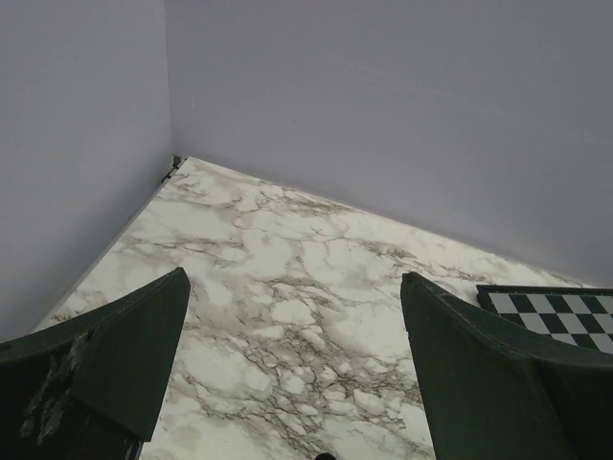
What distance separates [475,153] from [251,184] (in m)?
0.374

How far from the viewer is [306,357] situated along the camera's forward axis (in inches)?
18.26

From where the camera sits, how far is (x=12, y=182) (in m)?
0.361

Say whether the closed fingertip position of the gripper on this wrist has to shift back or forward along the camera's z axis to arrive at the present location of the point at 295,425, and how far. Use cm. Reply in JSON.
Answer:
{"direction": "forward", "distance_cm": 25.7}

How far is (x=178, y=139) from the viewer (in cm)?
68.2

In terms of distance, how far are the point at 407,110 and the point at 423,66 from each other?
0.065 meters

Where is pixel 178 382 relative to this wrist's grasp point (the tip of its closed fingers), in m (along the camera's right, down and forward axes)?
(-0.137, 0.145, 0.262)

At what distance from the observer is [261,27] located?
0.527 metres

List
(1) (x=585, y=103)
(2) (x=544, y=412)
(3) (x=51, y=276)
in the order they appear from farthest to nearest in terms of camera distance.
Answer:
(1) (x=585, y=103) > (3) (x=51, y=276) > (2) (x=544, y=412)

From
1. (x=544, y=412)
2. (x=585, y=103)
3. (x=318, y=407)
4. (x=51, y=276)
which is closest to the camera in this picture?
(x=544, y=412)

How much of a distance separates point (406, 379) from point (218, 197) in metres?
0.399

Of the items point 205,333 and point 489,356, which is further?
point 205,333

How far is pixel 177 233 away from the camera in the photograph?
1.827ft

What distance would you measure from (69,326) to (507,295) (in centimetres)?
62.1

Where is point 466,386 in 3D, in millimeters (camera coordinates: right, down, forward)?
(38, 37, 89)

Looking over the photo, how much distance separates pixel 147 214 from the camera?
1.869 ft

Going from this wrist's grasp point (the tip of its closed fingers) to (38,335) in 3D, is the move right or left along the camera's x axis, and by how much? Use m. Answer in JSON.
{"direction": "left", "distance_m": 0.056}

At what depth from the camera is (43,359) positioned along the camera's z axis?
0.069 meters

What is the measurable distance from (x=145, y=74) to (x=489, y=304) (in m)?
0.611

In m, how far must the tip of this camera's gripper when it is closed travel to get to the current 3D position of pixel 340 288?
0.409

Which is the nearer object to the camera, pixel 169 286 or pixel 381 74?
pixel 169 286

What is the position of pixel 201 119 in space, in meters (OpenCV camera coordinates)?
(-0.185, -0.198, 0.645)

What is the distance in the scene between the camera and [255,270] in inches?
21.23

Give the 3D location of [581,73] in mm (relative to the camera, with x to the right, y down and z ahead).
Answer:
(350, -207, 477)

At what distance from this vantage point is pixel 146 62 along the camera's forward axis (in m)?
0.528

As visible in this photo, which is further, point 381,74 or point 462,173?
point 462,173
